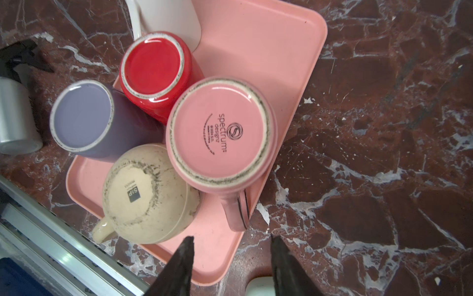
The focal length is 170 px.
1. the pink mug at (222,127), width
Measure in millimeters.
79 millimeters or so.
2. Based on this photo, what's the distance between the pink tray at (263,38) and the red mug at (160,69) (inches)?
They're about 6.7 inches apart.
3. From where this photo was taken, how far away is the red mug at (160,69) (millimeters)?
Roughly 174 millimeters.
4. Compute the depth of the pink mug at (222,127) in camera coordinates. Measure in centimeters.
Roughly 12.5 centimeters from the viewpoint.
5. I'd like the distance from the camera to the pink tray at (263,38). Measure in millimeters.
256 millimeters, roughly.
